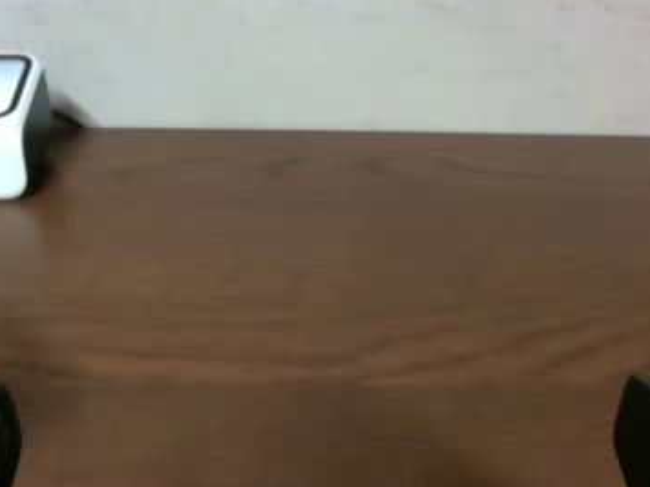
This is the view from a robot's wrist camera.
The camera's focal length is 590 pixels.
[request] Between the surface at (84, 112) and the surface at (8, 123), what's closest to the camera? Return JSON.
[reply] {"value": "surface at (8, 123)"}
[request] Distance from the surface at (499, 61) to the surface at (8, 123), in m? Return JSON.
[reply] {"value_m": 0.435}
[request] Compute the depth of the surface at (360, 371) in camera coordinates. I need it in m. Return JSON.
[reply] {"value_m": 0.318}
[request] What is the true 3D distance from the surface at (351, 478) to the surface at (360, 371), in m? Return JSON.
[reply] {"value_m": 0.065}
[request] Depth of the surface at (382, 292) from the viewer, in m? Return JSON.
[reply] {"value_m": 0.375}
